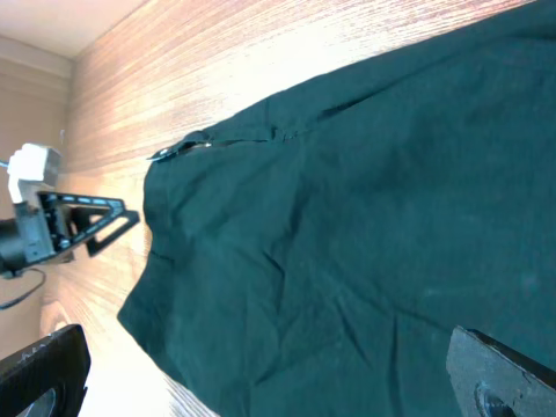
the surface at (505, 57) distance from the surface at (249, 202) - 0.213 metres.
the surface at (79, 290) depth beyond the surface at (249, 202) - 0.327 metres.
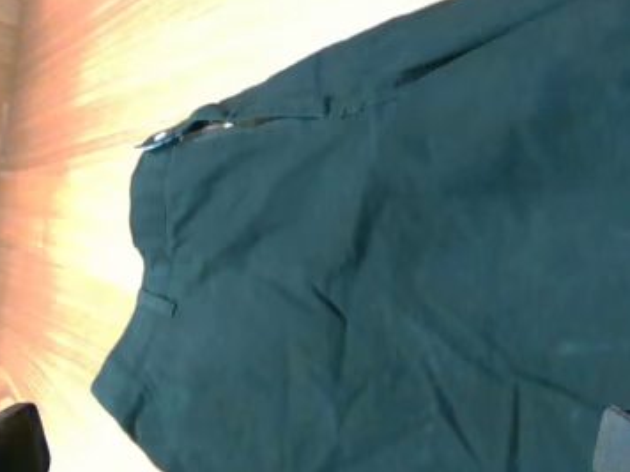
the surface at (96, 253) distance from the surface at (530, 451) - 0.456 metres.
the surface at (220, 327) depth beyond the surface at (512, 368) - 0.157 metres.
